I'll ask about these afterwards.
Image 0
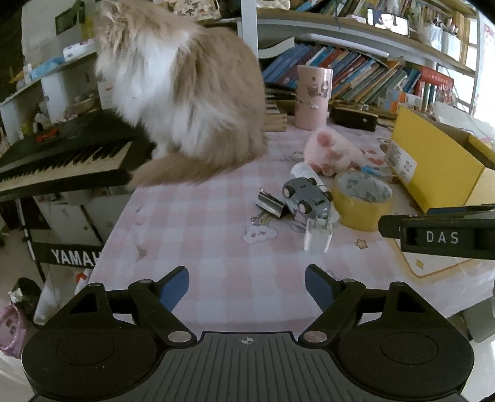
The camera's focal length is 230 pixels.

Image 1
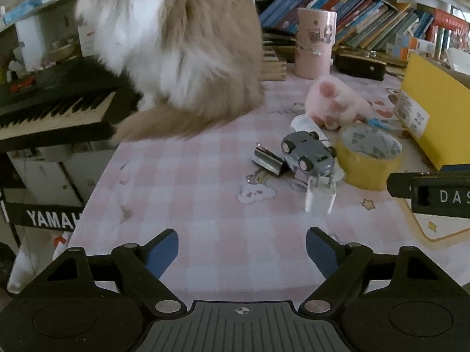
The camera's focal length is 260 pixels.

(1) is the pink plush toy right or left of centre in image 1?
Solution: right
